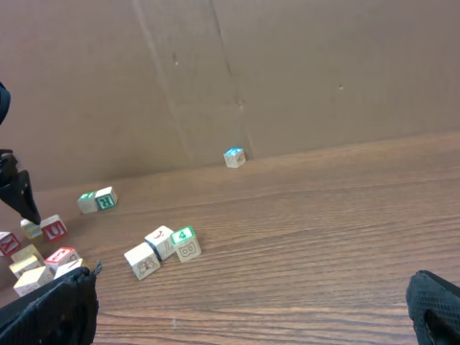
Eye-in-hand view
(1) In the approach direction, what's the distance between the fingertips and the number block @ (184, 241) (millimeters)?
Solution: Approx. 250 millimeters.
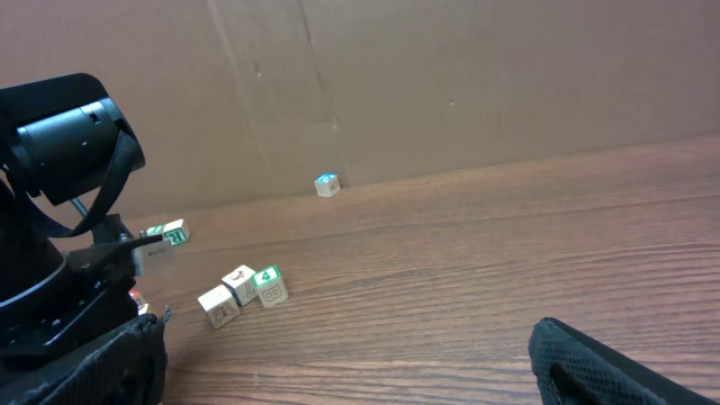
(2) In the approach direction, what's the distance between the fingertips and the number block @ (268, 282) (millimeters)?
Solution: Approx. 250 millimeters.
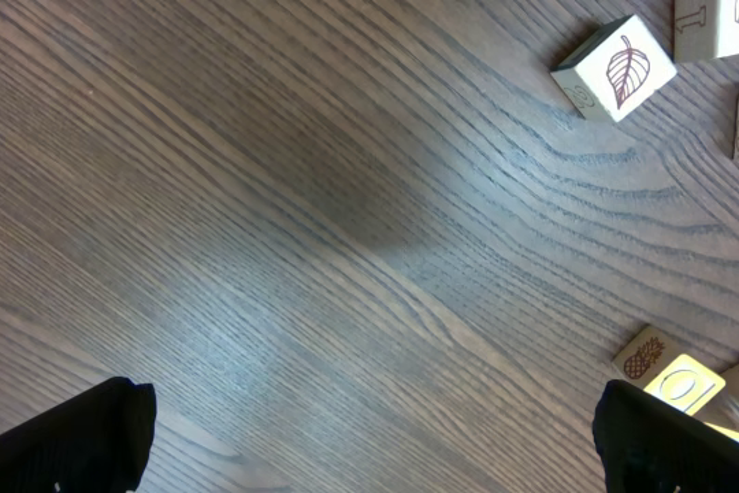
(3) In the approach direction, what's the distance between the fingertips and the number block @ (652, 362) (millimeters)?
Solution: Approx. 107 millimeters.
